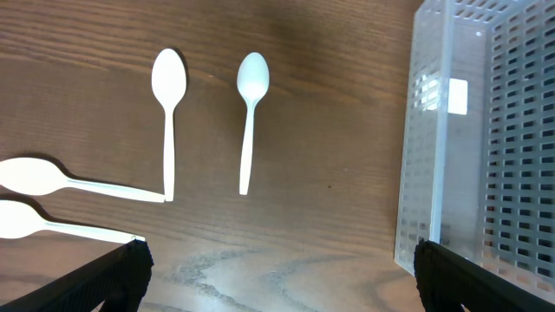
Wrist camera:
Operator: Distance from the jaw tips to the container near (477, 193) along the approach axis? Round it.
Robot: Roughly 0.22 m.
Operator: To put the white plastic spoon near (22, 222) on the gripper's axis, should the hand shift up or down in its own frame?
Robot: You'd move down.
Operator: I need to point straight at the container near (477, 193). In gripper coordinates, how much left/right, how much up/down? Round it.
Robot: The gripper should go 0.24 m to the right and 0.12 m down.
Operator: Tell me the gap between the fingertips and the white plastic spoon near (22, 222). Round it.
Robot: About 0.33 m.
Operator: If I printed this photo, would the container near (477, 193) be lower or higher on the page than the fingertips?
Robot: In the photo, the container near (477, 193) appears higher than the fingertips.
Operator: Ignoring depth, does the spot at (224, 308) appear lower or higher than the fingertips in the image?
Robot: The spot at (224, 308) is lower in the image.
